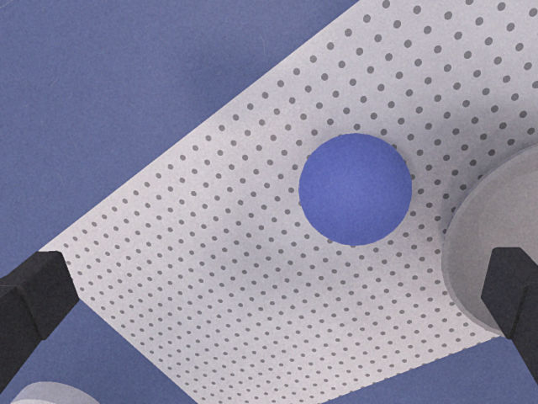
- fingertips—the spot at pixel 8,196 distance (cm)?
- roughly 24cm
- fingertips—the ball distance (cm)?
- roughly 7cm
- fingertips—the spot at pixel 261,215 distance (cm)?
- roughly 13cm
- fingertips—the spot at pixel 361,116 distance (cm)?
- roughly 13cm
